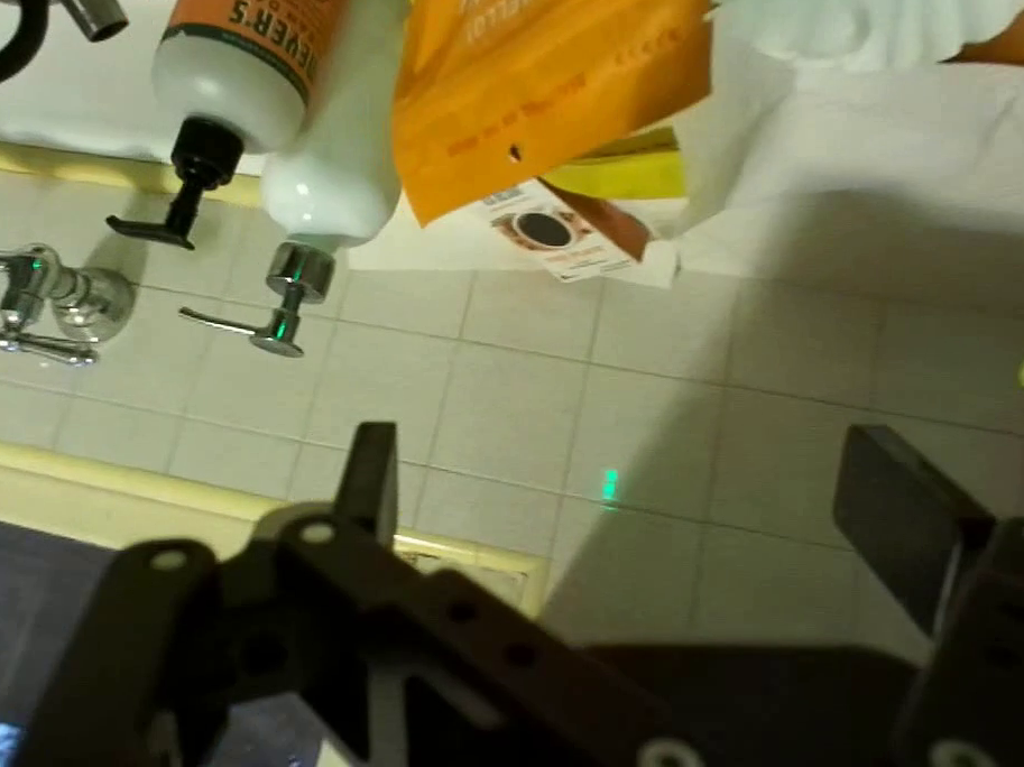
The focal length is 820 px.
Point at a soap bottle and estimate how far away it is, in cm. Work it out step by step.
Position in the image: (239, 58)
Endpoints: (153, 66), (303, 120)
Size in the image = √((303 - 153)² + (120 - 66)²) = 159 px
Real size ≈ 6.6 cm
Depth = focal length × real size / size in the image = 820 × 6.6 / 159 = 34.0 cm
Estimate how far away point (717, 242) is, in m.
0.626
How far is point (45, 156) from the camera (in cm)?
78.7
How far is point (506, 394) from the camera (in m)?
0.677
